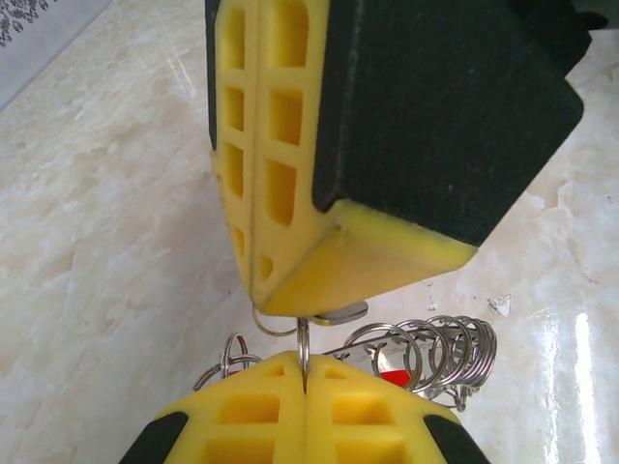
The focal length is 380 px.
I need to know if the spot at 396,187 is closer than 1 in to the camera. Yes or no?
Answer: no
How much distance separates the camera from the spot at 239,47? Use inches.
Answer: Depth: 2.8 in.
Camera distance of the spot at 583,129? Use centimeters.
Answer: The spot at 583,129 sits about 31.1 cm away.
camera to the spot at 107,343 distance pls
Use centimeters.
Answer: The depth is 28.1 cm.
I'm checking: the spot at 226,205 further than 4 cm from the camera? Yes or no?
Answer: yes
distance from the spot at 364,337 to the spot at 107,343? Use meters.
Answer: They're about 0.189 m apart.
